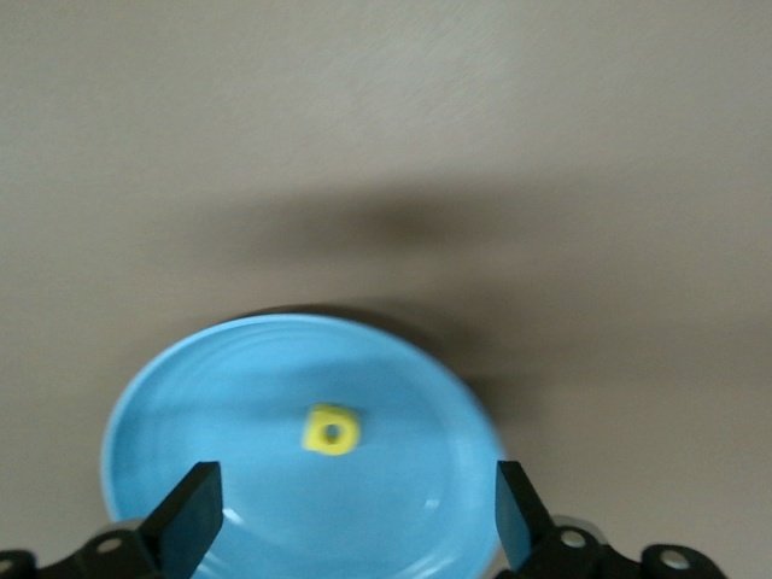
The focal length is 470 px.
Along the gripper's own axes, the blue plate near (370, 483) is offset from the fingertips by 0.0 inches to the right, 1.8 inches down and 3.1 inches forward.
